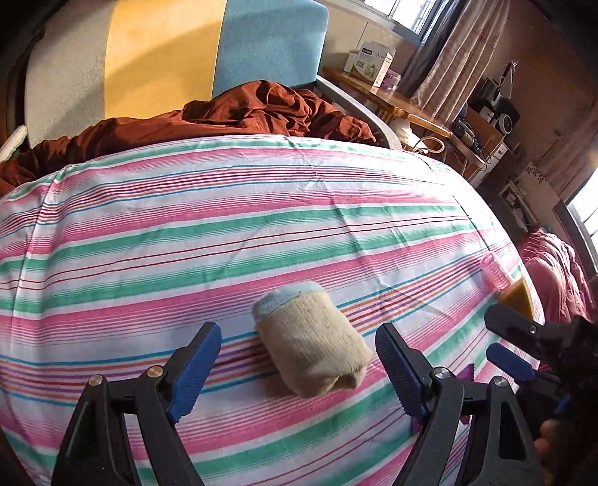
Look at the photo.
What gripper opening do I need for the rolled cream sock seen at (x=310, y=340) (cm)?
about 5.2 cm
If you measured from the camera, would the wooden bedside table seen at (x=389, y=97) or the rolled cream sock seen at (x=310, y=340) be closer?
the rolled cream sock
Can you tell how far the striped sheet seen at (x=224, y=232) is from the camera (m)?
about 0.189 m
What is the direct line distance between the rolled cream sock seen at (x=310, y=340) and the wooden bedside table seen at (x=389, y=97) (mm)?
about 998 mm
